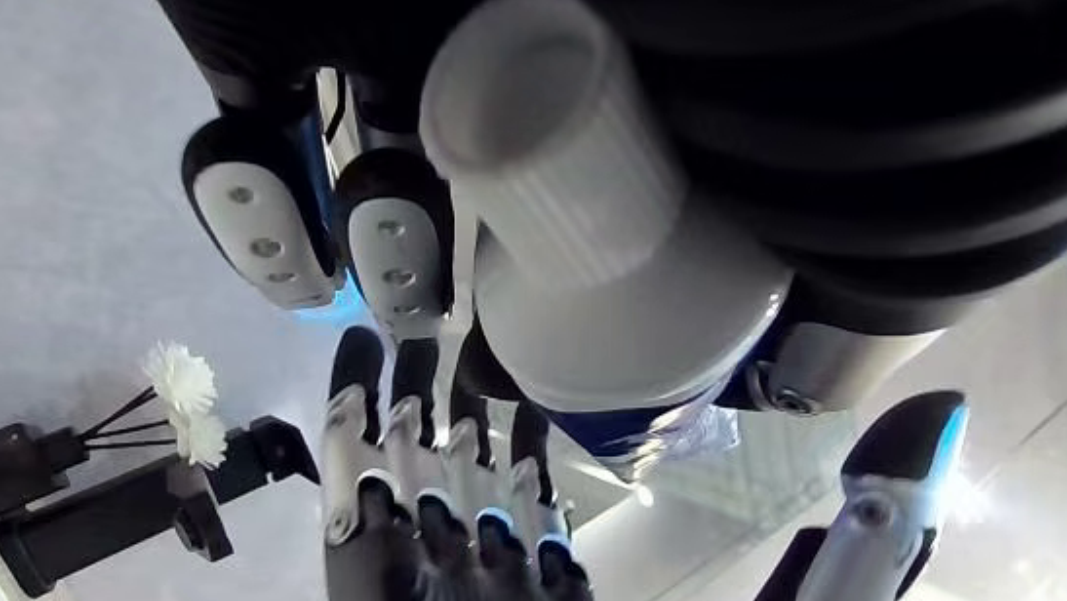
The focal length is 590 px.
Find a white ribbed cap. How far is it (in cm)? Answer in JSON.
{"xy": [539, 129], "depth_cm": 5.3}
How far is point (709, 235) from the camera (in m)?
0.064
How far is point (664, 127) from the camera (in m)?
0.056
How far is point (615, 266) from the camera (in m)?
0.065
